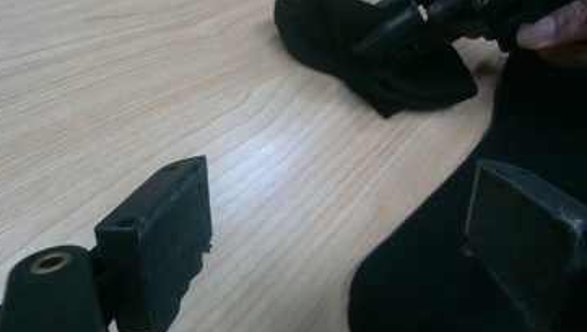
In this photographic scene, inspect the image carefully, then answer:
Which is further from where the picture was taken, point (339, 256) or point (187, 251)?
point (339, 256)

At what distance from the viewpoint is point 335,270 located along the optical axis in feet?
0.451

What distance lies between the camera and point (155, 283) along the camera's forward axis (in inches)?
2.78

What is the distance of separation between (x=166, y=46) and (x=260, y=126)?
0.074m

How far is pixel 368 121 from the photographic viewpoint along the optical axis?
191 mm

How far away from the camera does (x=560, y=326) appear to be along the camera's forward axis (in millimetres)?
66

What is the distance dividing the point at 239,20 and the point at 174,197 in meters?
0.175

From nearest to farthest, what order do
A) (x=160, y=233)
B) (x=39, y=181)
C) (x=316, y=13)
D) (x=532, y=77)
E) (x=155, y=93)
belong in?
(x=160, y=233)
(x=39, y=181)
(x=155, y=93)
(x=316, y=13)
(x=532, y=77)

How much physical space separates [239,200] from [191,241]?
0.203 feet

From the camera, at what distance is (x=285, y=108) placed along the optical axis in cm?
18.6

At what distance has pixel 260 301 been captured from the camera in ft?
0.413

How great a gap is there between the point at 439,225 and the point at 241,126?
103 millimetres

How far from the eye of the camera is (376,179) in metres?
0.168

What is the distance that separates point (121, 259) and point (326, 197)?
4.01 inches

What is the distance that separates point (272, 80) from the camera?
0.196 metres

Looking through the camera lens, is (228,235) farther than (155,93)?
No

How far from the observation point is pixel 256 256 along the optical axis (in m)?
0.135

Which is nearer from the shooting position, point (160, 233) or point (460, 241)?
point (160, 233)

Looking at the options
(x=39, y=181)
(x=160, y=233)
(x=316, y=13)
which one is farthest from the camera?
(x=316, y=13)

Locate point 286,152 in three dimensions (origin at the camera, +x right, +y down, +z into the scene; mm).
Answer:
(-3, -7, 168)

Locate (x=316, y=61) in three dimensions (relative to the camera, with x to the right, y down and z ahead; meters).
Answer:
(0.014, -0.061, 0.207)

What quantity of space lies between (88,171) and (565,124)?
26.2cm

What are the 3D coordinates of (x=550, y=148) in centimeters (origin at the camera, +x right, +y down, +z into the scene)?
(15.0, -1.0, 19.8)
